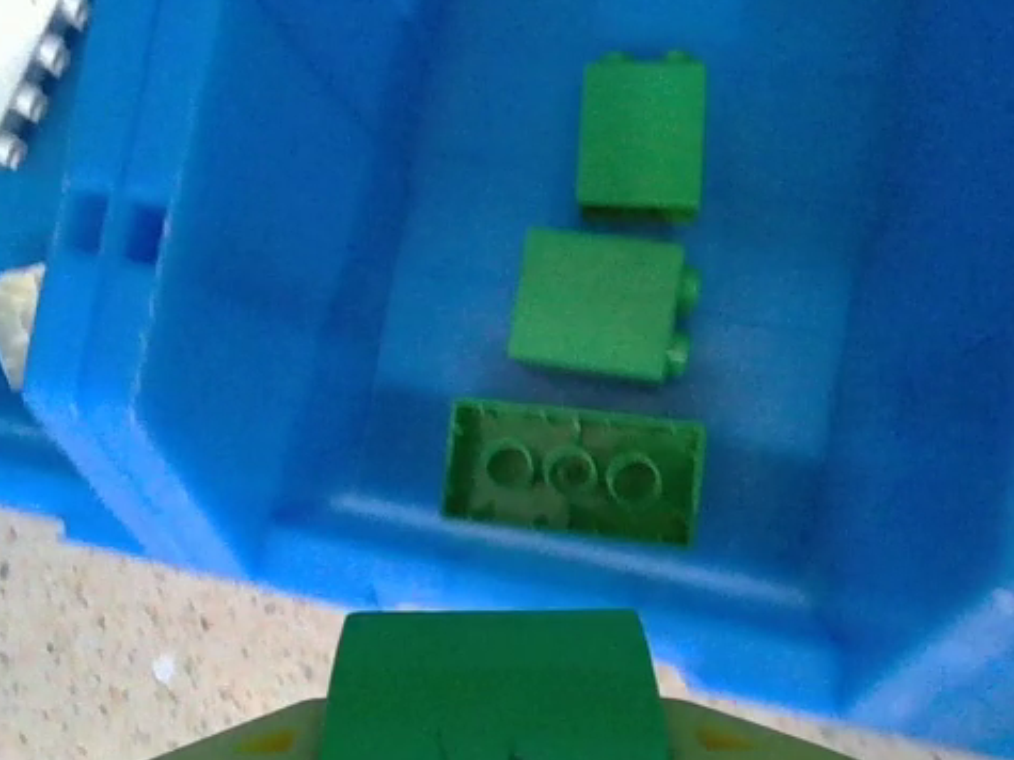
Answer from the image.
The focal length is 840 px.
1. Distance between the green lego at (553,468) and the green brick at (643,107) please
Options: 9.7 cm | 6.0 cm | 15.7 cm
9.7 cm
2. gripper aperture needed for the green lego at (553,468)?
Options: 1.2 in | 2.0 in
1.2 in
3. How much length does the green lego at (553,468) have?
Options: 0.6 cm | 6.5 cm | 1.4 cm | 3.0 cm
6.5 cm
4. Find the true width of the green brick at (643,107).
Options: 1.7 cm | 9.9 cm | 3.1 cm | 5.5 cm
3.1 cm
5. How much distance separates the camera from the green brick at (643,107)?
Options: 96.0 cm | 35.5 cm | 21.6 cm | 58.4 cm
21.6 cm
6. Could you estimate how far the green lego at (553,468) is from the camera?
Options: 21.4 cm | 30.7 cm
21.4 cm
